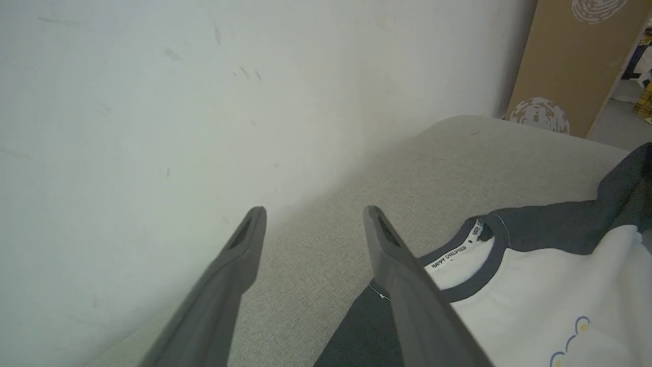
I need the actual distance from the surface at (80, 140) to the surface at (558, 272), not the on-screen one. Approximately 538 millimetres.
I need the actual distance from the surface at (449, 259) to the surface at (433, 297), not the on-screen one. Approximately 250 millimetres.
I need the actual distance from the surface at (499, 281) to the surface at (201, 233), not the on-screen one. Approximately 425 millimetres.
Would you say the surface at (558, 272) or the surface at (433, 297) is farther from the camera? The surface at (558, 272).
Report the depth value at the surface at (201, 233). Approximately 428 millimetres.
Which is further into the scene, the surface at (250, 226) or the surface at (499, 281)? The surface at (499, 281).
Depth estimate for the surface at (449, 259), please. Approximately 276 millimetres.
